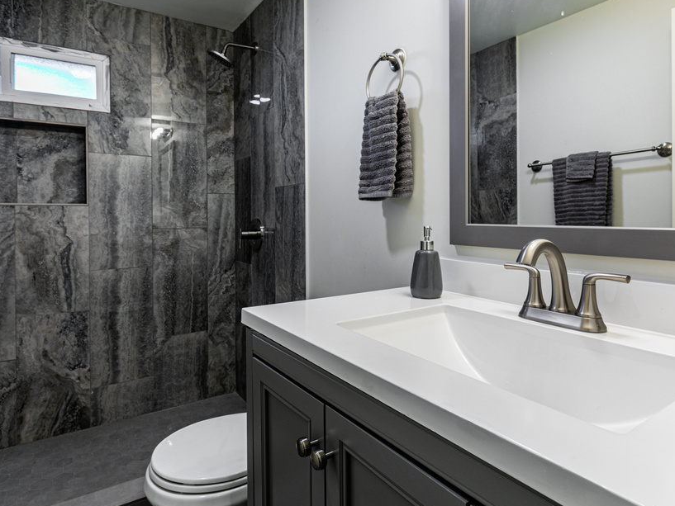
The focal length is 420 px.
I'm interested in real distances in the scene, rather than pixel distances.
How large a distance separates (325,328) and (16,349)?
6.65ft

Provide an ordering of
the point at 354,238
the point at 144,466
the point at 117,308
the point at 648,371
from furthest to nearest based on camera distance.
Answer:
the point at 117,308, the point at 144,466, the point at 354,238, the point at 648,371

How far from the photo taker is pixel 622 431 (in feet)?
2.04

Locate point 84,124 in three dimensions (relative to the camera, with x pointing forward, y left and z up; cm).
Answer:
(214, 130, 66)

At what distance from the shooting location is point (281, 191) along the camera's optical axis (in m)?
2.03

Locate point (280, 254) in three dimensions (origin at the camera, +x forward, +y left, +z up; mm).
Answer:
(2058, 279, -7)

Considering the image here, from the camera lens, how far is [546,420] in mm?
433

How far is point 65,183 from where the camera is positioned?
7.15 ft

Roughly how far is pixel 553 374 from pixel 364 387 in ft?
1.23

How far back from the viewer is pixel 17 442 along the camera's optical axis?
6.77ft

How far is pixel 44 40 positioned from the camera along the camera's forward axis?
2.04 m

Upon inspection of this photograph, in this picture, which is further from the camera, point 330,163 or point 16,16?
point 16,16

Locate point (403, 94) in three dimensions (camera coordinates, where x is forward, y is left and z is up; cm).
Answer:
(127, -20, 48)

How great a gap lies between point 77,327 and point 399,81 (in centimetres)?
202

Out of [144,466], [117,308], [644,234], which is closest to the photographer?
[644,234]

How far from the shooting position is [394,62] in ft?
4.20

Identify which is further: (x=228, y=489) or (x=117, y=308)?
(x=117, y=308)

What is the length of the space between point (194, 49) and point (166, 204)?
92 centimetres

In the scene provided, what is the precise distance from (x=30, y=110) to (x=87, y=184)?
1.38 ft

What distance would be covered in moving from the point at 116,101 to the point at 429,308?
208 cm

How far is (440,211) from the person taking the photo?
119 centimetres

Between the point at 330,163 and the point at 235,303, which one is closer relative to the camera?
the point at 330,163

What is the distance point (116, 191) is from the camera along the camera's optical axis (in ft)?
7.39
